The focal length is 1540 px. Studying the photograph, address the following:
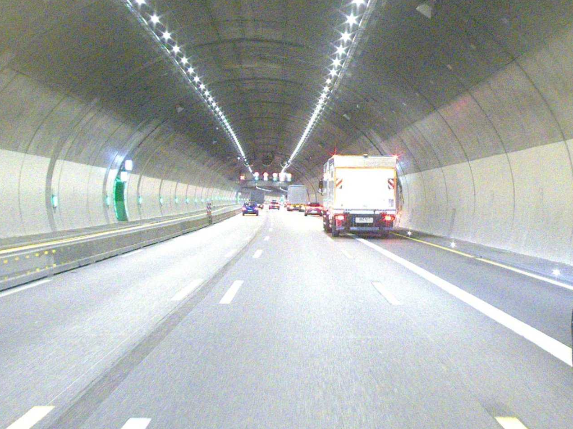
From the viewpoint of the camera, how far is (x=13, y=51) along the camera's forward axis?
4307cm

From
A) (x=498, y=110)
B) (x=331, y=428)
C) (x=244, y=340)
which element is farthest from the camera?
(x=498, y=110)

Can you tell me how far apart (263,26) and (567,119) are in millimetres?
24543

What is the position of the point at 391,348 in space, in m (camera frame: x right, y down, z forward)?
(1.08, 1.37, 15.88)

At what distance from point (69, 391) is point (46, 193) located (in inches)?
1928

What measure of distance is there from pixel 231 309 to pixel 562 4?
39.2ft

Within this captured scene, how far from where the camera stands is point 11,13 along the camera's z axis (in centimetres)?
3912

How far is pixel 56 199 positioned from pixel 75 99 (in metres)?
6.28

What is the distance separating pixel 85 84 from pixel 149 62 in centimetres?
599

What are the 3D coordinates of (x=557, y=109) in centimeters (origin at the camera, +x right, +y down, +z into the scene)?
(666, -257, 3784)

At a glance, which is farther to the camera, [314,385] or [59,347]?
[59,347]

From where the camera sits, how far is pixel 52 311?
804 inches

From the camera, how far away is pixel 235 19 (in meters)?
56.7

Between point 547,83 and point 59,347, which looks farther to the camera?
point 547,83

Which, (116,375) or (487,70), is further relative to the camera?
(487,70)

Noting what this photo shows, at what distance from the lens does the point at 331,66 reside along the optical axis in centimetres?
7238

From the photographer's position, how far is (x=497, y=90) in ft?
146

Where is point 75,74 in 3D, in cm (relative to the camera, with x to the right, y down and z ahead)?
(-726, -481, 5348)

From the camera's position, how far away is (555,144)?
40.3 meters

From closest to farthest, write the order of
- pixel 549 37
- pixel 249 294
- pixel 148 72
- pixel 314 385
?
1. pixel 314 385
2. pixel 249 294
3. pixel 549 37
4. pixel 148 72

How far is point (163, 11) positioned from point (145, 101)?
918 inches

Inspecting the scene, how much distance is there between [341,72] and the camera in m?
73.2

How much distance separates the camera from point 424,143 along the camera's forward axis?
7524cm
